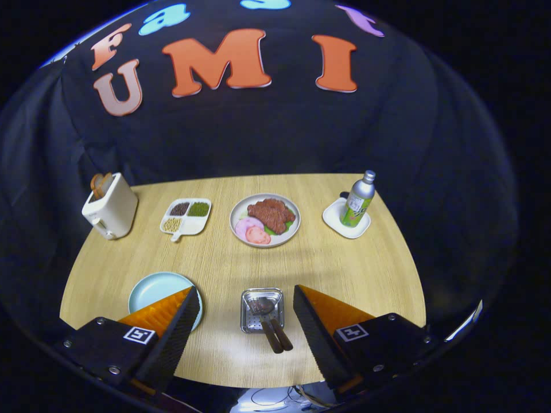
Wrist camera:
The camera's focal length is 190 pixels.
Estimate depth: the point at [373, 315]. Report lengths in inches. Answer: 12.4 inches from the camera.
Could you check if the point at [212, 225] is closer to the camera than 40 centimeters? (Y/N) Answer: N
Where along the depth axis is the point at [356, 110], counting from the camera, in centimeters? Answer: About 57.8 centimeters.
